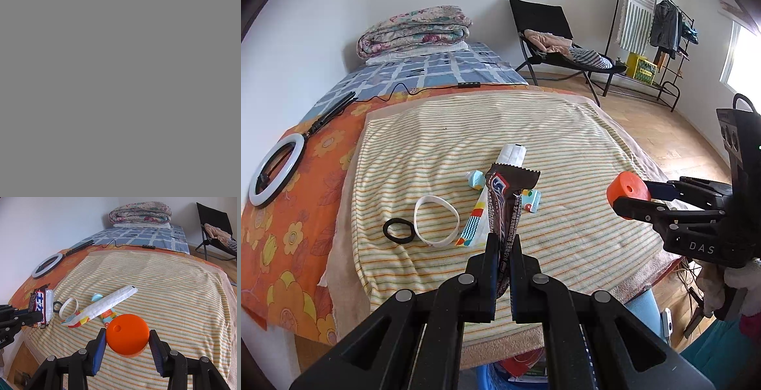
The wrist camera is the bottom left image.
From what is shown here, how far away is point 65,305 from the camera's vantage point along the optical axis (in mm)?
290

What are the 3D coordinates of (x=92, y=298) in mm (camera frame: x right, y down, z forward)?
(-68, 12, 276)

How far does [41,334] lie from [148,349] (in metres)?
0.278

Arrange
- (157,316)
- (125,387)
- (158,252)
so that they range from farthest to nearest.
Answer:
(158,252) → (157,316) → (125,387)

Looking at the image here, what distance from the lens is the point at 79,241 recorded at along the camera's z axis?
100.1 cm

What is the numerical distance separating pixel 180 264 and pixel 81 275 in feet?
1.210

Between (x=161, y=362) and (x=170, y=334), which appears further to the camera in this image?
(x=170, y=334)

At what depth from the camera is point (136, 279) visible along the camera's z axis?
12.58 inches

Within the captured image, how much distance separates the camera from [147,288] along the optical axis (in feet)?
0.943

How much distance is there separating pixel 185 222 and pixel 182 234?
26.07 inches

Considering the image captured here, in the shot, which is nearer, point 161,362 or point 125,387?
point 161,362

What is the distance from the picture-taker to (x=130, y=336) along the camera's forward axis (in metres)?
0.098

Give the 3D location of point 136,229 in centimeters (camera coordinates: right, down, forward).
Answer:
(16.8, -66.3, 99.2)

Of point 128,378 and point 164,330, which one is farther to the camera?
point 164,330

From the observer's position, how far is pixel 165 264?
1.174ft

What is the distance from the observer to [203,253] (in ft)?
3.613

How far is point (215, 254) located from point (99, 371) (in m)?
1.927

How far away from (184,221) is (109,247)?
138.8 cm

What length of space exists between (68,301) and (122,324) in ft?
0.794

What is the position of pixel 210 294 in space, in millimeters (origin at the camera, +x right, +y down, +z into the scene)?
(268, -3, 239)

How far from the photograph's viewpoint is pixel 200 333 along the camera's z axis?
173mm

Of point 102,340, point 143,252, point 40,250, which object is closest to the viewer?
point 102,340

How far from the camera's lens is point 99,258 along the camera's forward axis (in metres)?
0.451
